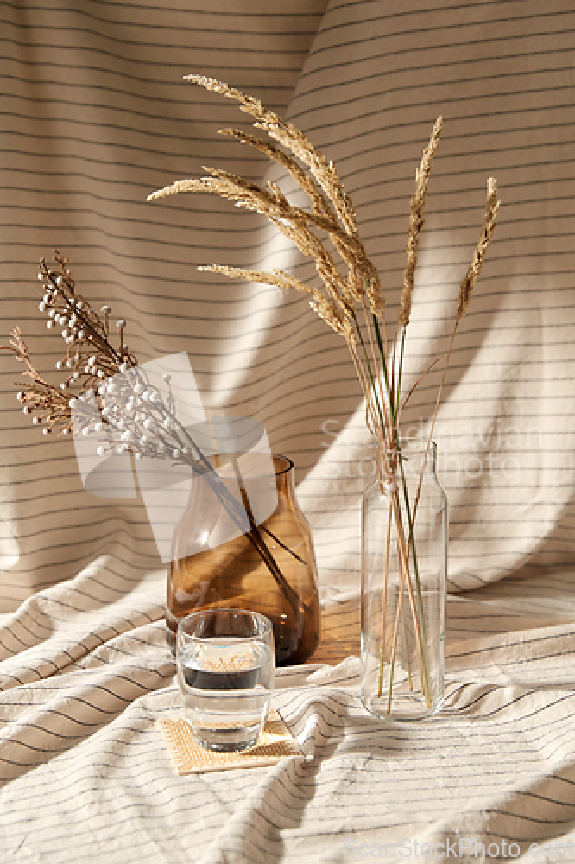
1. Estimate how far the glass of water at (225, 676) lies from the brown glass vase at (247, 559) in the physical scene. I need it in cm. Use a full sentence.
The distance of the brown glass vase at (247, 559) from the glass of water at (225, 676) is about 18 centimetres.
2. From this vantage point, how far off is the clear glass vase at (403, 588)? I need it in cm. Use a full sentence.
From the lens, the clear glass vase at (403, 588) is about 118 centimetres away.
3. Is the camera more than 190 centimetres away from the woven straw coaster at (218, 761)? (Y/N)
N.
